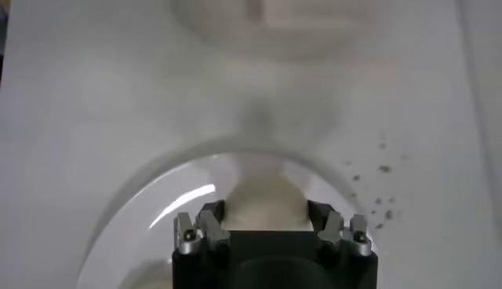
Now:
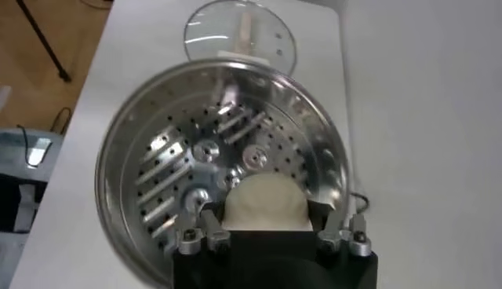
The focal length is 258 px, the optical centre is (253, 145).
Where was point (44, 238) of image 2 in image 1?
[31, 23]
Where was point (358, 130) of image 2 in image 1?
out of view
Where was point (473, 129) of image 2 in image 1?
out of view
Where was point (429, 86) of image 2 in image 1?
out of view
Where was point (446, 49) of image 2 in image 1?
out of view
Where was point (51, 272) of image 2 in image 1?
[53, 63]
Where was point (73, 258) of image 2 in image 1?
[78, 48]
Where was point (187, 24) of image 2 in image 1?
out of view
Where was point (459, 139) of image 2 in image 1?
out of view
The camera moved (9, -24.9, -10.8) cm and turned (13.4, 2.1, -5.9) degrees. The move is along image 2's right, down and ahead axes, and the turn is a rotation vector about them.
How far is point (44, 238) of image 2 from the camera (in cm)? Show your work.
In image 1: (31, 23)
Lens distortion: small
Without the rotation = (31, 23) rotated by (-13.4, -2.1, 5.9) degrees = (45, 67)
Disparity in y = 67 - 238 = -171 px
Pixels from centre = 67 - 145 = -78 px
Depth = (focal length × move down - pixels from centre × move ahead) / disparity = (258 × (-24.9) - (-78) × (-10.8)) / (-171) = (-6424.2 - 842.4) / (-171) = -7266.6 / (-171) = 42.5 cm
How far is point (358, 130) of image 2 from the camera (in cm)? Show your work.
In image 1: out of view, so can't triangulate
Estimated depth ≈ 62.2 cm
